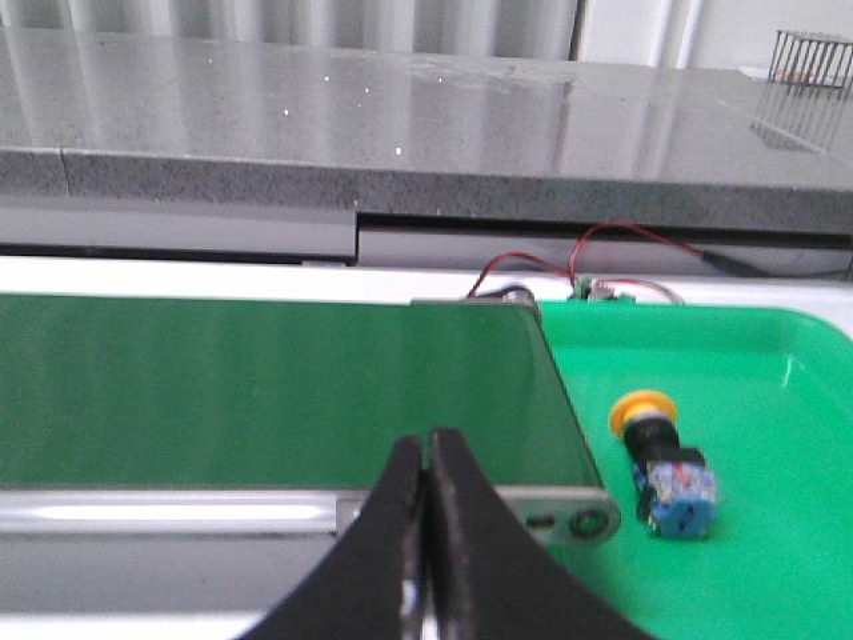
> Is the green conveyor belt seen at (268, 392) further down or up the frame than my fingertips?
up
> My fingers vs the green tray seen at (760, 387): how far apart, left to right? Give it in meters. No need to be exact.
0.23 meters to the right
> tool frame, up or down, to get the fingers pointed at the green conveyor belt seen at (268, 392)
down
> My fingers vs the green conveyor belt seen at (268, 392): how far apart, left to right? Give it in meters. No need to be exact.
0.08 meters to the left
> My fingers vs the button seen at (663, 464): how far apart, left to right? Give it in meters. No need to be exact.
0.12 meters to the right
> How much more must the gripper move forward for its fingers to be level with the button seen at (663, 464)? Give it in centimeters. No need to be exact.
19 centimeters
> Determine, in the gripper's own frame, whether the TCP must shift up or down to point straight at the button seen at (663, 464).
down
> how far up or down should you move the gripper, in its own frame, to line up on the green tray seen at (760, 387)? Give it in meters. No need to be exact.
0.14 meters down
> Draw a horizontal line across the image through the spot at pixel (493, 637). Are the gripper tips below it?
no
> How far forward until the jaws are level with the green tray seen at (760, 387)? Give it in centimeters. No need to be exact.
31 centimeters
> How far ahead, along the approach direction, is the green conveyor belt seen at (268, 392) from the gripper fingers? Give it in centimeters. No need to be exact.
18 centimeters
